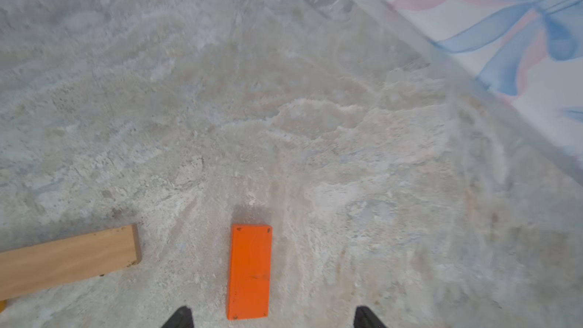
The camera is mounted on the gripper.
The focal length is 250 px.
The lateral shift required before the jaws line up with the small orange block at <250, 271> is 1.7 centimetres left.
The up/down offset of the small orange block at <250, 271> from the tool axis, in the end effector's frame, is 4.6 centimetres down.
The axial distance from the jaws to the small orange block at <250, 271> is 6.5 centimetres.
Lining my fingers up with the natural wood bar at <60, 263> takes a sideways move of 12.5 centimetres left.
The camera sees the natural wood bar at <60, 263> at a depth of 14.3 centimetres.
